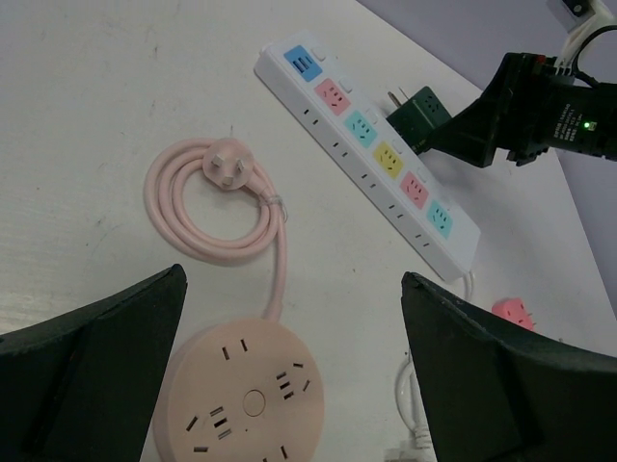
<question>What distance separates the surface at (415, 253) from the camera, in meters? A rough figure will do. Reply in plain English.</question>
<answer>Its depth is about 0.40 m.</answer>
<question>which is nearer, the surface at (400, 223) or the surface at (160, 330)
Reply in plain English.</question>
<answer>The surface at (160, 330).</answer>
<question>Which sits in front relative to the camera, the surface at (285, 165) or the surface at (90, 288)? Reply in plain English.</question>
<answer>The surface at (90, 288), it seems.</answer>
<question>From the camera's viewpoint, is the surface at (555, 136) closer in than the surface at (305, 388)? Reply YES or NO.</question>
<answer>NO</answer>
